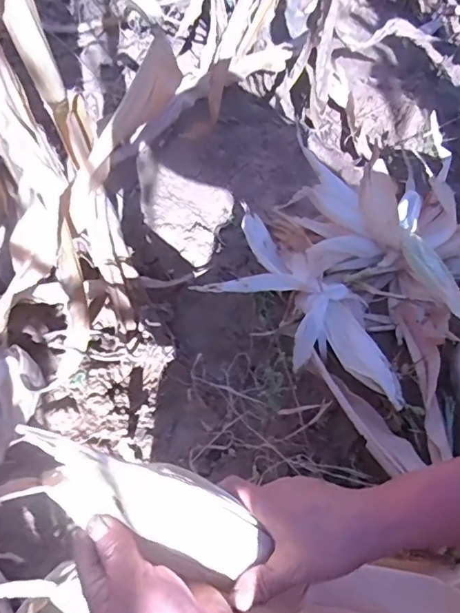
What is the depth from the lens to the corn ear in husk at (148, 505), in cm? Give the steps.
Opposite edges: (16, 429), (269, 556)
Actual size across the line of sight ≈ 18.8 cm
Size in pixels = √((269 − 16)² + (556 − 429)²) = 283 px
Focal length ≈ 500 px
Distance from the camera = focal length × actual size ÷ size in pixels = 500 × 18.8 ÷ 283 = 33.2 cm
